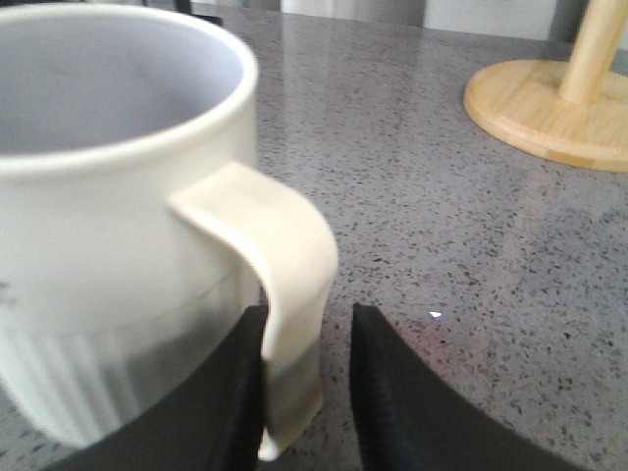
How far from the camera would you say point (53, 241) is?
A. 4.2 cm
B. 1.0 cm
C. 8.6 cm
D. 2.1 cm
C
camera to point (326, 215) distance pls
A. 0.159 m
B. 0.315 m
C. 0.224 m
C
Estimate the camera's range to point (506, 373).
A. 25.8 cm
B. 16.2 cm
B
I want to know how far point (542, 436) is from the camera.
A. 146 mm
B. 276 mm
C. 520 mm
A
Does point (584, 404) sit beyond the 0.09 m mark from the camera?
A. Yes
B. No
A
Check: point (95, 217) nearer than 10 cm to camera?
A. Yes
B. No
A
